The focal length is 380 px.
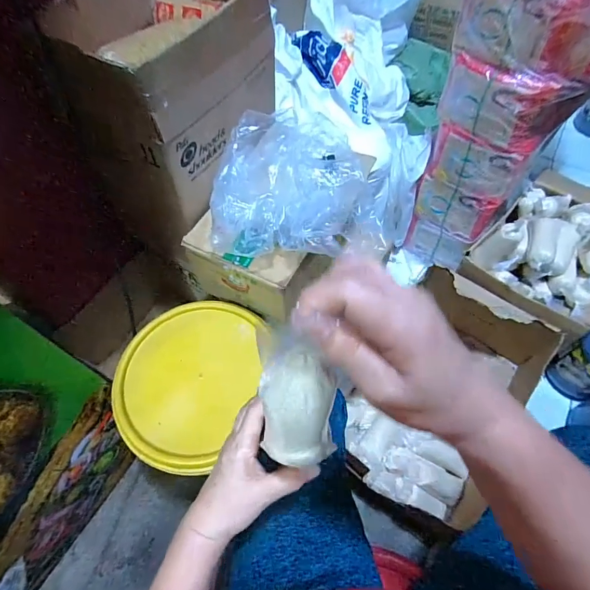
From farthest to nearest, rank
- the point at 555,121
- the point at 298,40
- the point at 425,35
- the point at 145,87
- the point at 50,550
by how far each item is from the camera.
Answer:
the point at 425,35, the point at 298,40, the point at 555,121, the point at 50,550, the point at 145,87

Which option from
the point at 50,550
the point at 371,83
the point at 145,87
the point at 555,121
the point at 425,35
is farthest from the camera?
the point at 425,35

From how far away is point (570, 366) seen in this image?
0.849 metres

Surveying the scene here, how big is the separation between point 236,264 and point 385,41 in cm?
92.6

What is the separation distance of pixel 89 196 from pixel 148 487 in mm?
654

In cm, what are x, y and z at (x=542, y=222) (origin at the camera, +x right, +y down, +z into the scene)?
(52.6, -15.5, 81.0)

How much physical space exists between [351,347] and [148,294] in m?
0.934

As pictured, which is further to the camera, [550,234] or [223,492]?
[550,234]

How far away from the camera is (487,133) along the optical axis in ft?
2.561

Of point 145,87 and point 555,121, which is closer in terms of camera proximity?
point 145,87

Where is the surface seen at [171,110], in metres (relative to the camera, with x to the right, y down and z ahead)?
(-0.169, -0.251, 0.519)

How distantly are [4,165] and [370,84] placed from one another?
0.874 metres

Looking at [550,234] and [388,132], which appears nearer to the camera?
[550,234]

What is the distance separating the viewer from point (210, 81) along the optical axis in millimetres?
563

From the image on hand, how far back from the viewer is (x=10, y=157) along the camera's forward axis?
722 millimetres

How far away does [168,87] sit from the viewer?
50.2 cm

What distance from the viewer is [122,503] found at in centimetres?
80.3

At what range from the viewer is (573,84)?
0.703 meters

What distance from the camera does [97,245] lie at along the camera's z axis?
0.914 meters

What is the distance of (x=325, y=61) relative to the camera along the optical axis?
92.8 cm

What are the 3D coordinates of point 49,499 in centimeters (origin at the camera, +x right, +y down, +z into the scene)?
(-40.9, 34.2, 63.6)

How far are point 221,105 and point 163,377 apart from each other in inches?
17.88

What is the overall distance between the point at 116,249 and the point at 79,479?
0.517 metres
